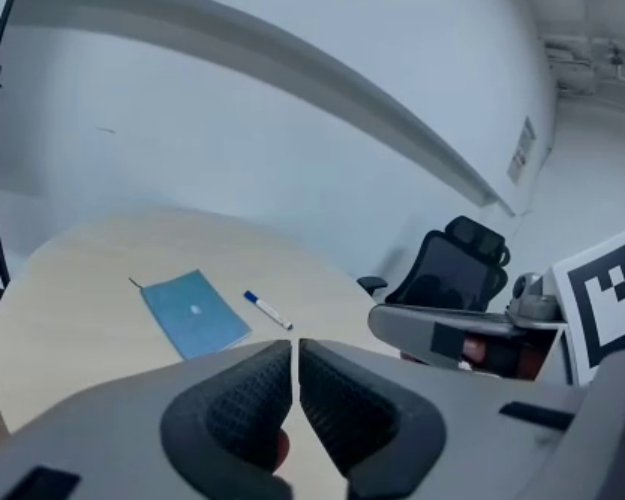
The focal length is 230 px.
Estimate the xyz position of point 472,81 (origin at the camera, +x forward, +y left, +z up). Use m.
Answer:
(0.972, -0.964, 0.960)

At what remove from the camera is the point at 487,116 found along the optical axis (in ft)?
3.801

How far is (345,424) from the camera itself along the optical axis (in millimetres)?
78

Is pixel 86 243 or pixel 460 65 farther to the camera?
pixel 460 65

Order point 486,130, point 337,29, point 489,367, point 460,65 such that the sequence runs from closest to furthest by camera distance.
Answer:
1. point 489,367
2. point 337,29
3. point 460,65
4. point 486,130

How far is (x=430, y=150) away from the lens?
51.01 inches

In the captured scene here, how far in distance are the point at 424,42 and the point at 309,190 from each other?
0.926 m

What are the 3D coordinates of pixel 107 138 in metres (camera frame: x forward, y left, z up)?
(0.596, 0.768, 0.407)

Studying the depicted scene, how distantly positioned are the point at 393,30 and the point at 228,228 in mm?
1095

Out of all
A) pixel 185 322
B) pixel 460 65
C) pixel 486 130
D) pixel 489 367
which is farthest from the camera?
pixel 486 130

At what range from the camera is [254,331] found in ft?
1.583

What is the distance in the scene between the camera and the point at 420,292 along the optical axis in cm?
133.1

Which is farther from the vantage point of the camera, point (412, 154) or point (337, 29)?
point (412, 154)

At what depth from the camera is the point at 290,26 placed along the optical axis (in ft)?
1.797

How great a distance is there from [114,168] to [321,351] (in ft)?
3.349

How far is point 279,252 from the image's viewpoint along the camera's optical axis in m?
0.865

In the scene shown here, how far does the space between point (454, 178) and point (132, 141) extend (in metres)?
1.999

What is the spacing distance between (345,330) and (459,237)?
1.063 m

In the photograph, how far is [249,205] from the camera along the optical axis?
99.8cm

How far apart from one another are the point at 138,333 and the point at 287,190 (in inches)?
33.31

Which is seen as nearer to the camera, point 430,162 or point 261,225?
point 261,225

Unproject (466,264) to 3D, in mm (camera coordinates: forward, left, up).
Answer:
(1219, -915, -97)

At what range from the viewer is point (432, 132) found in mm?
1061
